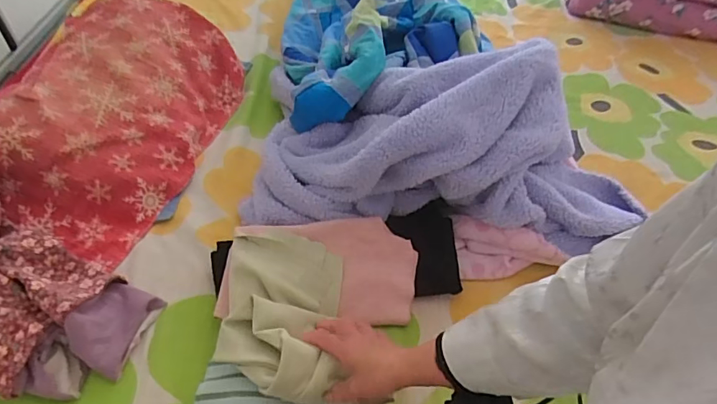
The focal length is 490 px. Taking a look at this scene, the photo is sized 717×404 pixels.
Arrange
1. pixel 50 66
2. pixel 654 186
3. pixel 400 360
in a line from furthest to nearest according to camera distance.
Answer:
pixel 654 186 > pixel 50 66 > pixel 400 360

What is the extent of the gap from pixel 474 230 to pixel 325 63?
0.38 m

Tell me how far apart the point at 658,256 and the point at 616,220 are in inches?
17.80

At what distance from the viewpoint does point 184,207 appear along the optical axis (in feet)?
2.50

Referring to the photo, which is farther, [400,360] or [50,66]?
[50,66]

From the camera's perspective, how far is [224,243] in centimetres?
71.2

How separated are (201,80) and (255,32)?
0.32 metres

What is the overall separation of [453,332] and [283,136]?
1.553 feet

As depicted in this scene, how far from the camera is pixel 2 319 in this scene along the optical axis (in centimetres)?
53.8

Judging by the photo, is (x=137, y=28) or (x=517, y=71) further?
(x=137, y=28)

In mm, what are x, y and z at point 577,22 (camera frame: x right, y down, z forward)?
(607, -500, 1383)

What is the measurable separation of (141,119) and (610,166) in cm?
88.7

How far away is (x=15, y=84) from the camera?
0.81 meters

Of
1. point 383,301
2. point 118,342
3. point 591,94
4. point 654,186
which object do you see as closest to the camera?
point 118,342

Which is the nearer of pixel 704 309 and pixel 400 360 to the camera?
pixel 704 309

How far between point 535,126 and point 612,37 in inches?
32.66

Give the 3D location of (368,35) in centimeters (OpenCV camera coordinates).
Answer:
(1.5, -26.8, 78.5)

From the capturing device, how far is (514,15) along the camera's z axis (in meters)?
1.39

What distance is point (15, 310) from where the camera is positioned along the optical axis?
0.55 metres

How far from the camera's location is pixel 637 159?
101.7 centimetres

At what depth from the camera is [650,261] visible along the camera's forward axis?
336mm

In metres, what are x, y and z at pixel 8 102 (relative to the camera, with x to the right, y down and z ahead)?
(-0.561, -0.159, 0.756)

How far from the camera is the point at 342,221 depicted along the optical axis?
706 mm
